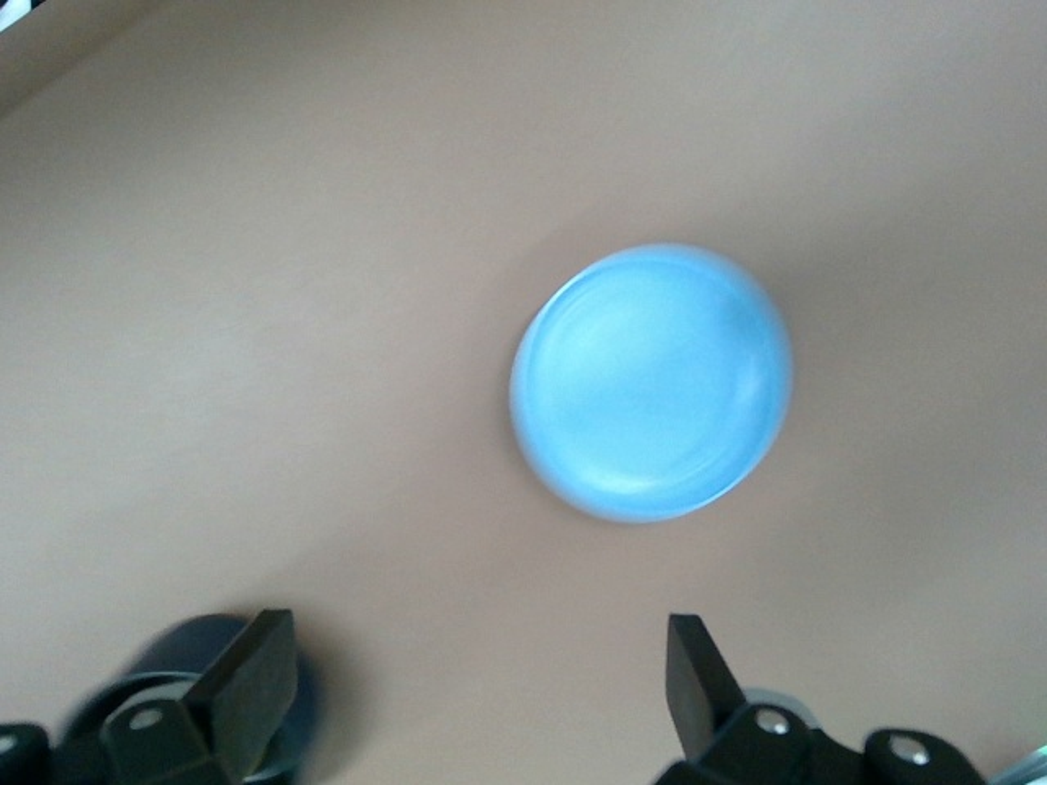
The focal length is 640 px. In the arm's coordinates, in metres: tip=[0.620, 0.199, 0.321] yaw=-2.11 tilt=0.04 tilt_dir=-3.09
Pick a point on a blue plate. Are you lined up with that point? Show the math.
Blue plate: at (651, 368)
Spot straight below the gripper: (500, 410)
Error right in the picture ≈ 0.114 m
Error up in the picture ≈ 0.032 m
Picture right, in the arm's axes = (cos(yaw), sin(yaw)) = (cos(-2.11), sin(-2.11)) = (-0.513, -0.858)
Picture up, in the arm's axes = (-sin(yaw), cos(yaw)) = (0.858, -0.513)
Move = error right × picture right + error up × picture up = 0.114 × (-0.513, -0.858) + 0.032 × (0.858, -0.513) = (-0.031, -0.114) m
Target = tip + move = (0.620, 0.199) + (-0.031, -0.114) = (0.589, 0.085) m
Length of the move = √((-0.031)² + (-0.114)²) = 0.118 m
Lined up (within 0.02 m)? 0.118 ≥ 0.02, so no
